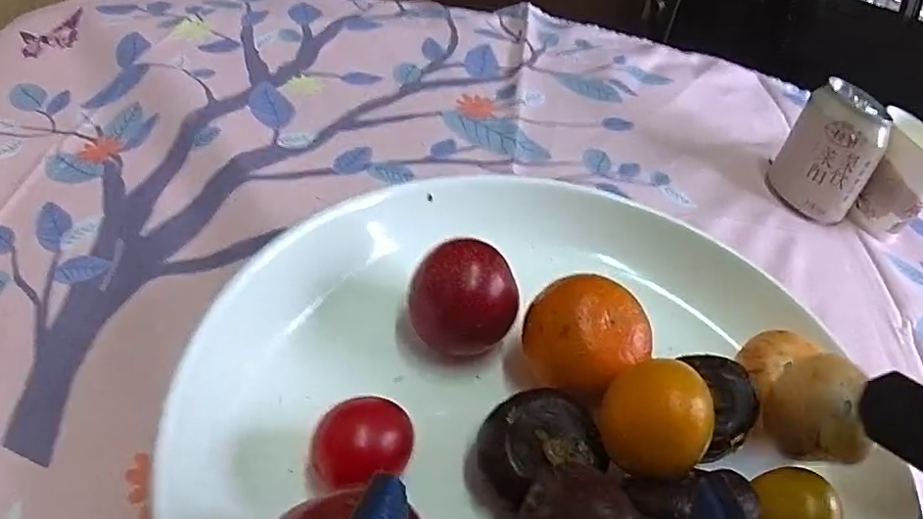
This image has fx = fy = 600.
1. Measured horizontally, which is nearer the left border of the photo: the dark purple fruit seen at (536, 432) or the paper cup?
the dark purple fruit
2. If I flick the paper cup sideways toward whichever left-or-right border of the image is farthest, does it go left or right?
left
